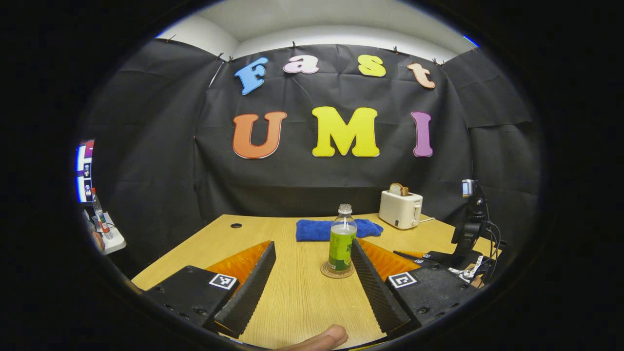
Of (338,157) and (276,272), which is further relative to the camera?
(338,157)

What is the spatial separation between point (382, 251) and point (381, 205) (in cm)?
63.9

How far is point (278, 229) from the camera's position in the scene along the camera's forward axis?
0.578 m

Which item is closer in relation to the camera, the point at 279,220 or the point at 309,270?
the point at 309,270

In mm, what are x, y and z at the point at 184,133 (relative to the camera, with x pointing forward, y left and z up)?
(579, 677, 267)

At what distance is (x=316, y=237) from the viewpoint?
1.667 ft

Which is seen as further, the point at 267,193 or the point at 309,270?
the point at 267,193

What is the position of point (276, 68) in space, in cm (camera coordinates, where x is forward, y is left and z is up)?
(70.0, 21.7, 75.2)

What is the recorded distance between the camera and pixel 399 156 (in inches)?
27.17

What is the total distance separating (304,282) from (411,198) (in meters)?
0.511

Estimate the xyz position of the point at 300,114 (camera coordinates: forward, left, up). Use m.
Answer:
(0.709, 0.056, 0.355)

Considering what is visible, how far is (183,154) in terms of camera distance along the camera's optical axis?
1.930ft

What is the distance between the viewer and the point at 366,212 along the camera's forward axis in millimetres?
754

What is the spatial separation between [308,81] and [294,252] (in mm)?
898

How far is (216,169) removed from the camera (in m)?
0.699

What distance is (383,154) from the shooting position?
0.707m

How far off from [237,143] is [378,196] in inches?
31.08

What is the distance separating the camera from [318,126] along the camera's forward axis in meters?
0.701

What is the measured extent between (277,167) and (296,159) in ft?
0.315

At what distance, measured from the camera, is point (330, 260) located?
1.031 ft

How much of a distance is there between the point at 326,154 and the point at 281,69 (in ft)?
2.184
